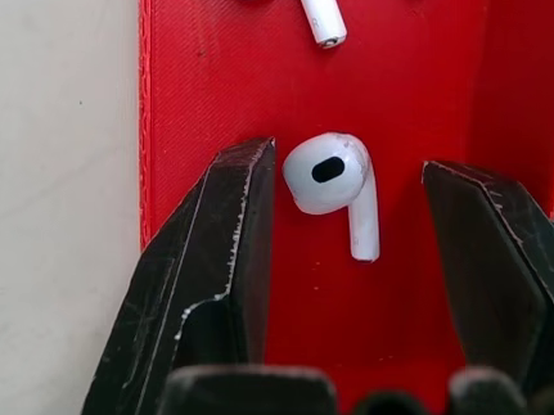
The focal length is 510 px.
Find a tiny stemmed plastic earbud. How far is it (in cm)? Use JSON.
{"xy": [328, 171], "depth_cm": 10.1}
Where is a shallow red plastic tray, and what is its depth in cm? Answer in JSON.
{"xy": [463, 68], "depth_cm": 11.1}
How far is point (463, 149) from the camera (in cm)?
11.4
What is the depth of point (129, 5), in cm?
9.4
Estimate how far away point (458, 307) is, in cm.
8.6
